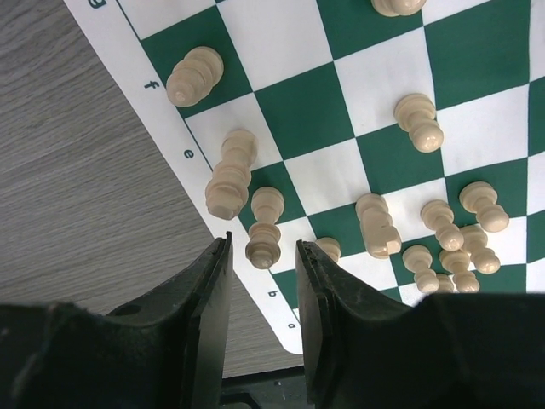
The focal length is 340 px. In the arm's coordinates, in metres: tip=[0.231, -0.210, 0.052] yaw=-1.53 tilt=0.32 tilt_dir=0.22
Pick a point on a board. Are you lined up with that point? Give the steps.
Board: pixel (318, 72)
Where the gripper would land: (265, 247)
Offset right in the image ≈ 0.021 m
Offset up in the image ≈ 0.066 m
Image right, in the arm's axes = (cos(yaw), sin(yaw)) = (cos(-1.53), sin(-1.53)) = (0.041, -0.999)
Image up, in the arm's axes = (-sin(yaw), cos(yaw)) = (0.999, 0.041)
Move = offset right × image right + offset up × image up = 0.021 × (0.041, -0.999) + 0.066 × (0.999, 0.041) = (0.067, -0.018) m
Goal = tip + move = (0.231, -0.210) + (0.067, -0.018) = (0.298, -0.228) m
Distance to move = √(0.067² + (-0.018)²) = 0.069 m
Lined up (within 0.02 m)? 0.069 ≥ 0.02, so no
